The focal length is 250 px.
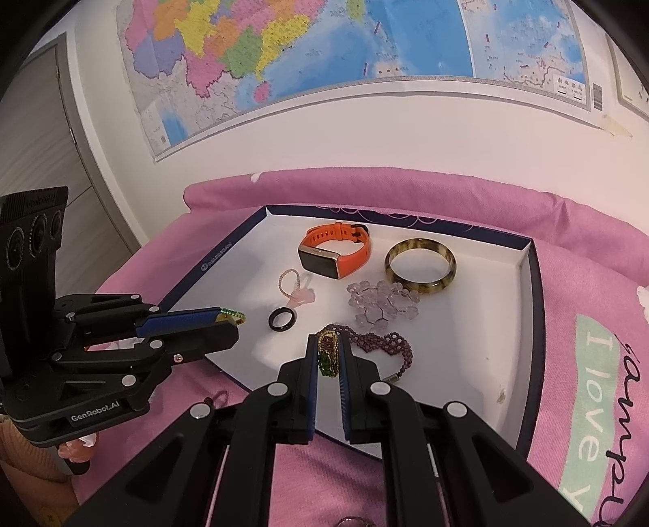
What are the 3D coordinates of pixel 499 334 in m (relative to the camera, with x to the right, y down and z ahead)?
(0.120, 0.037, 0.139)

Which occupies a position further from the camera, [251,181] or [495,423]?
[251,181]

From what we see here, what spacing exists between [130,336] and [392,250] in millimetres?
215

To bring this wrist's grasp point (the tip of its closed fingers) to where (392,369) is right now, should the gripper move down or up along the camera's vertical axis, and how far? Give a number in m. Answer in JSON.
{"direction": "down", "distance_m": 0.020}

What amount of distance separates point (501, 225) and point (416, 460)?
257 millimetres

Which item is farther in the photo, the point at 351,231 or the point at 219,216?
the point at 219,216

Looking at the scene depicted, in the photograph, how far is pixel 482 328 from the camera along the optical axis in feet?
0.481

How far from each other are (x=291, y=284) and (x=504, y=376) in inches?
7.37

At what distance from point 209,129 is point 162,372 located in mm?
456

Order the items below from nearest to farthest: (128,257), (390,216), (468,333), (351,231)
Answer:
(468,333) → (390,216) → (351,231) → (128,257)

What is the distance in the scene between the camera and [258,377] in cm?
16.3

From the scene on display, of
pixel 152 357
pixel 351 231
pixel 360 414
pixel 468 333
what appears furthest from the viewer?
pixel 351 231

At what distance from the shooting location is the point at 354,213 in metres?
0.240

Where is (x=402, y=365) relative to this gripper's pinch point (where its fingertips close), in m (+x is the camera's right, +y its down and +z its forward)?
(0.045, 0.014, 0.009)

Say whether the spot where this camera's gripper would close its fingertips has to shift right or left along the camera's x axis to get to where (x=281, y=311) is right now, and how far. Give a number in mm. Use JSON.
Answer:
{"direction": "left", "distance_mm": 38}

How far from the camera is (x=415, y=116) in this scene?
21.4cm

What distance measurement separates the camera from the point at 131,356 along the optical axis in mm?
84

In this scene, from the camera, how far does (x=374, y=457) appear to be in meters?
0.107

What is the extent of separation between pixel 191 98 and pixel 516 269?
0.568 meters

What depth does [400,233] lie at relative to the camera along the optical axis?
222mm

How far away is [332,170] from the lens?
0.310m

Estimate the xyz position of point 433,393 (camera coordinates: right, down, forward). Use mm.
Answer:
(64, 67, 128)

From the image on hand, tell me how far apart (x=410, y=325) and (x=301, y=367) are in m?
0.099

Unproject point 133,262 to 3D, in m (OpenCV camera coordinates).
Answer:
(-0.372, -0.034, 0.376)

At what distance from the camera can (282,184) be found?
1.166 feet

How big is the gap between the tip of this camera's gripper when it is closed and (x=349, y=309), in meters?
0.063

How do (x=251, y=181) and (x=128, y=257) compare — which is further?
(x=128, y=257)
